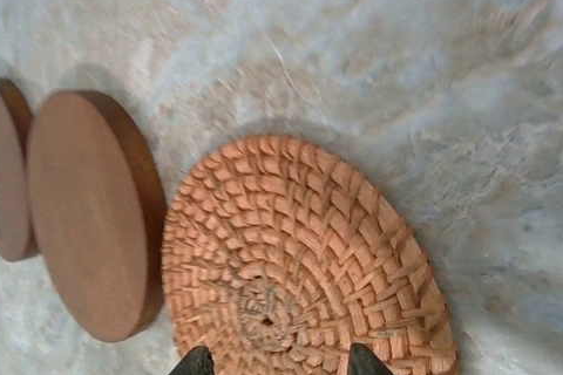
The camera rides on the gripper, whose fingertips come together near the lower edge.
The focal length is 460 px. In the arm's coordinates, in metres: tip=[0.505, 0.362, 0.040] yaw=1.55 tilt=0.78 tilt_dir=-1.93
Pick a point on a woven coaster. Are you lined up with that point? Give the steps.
Woven coaster: at (289, 272)
Spot straight below the gripper: (350, 325)
Offset right in the picture ≈ -0.021 m
Offset up in the picture ≈ 0.009 m
Picture right, in the arm's axes = (cos(yaw), sin(yaw)) = (cos(1.55), sin(1.55)) = (0.021, 1.000)
Picture up, in the arm's axes = (-sin(yaw), cos(yaw)) = (-1.000, 0.021)
Move = offset right · picture right + offset up · picture up = -0.021 · (0.021, 1.000) + 0.009 · (-1.000, 0.021) = (-0.009, -0.021) m
Goal = tip + move = (0.505, 0.362) + (-0.009, -0.021) = (0.496, 0.341) m
Distance to move = √((-0.009)² + (-0.021)²) = 0.023 m
Lined up (within 0.02 m)? 0.023 ≥ 0.02, so no
